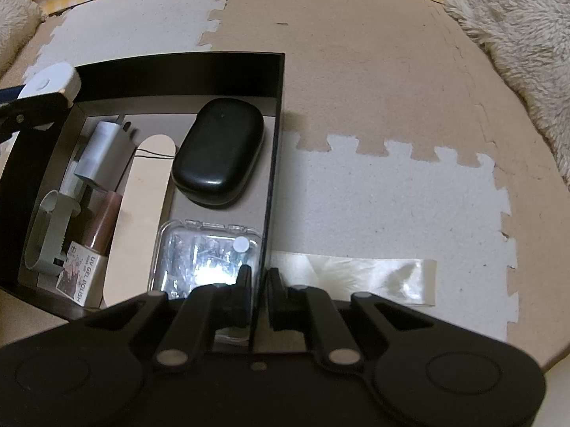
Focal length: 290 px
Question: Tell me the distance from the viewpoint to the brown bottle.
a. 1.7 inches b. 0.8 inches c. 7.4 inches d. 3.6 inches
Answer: c. 7.4 inches

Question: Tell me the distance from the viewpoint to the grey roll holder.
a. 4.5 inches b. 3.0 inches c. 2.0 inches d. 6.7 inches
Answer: d. 6.7 inches

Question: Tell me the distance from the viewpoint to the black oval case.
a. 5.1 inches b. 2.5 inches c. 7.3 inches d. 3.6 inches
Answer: c. 7.3 inches

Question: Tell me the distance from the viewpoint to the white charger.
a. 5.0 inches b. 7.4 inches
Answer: b. 7.4 inches

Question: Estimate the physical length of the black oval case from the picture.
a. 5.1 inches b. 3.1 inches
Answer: b. 3.1 inches

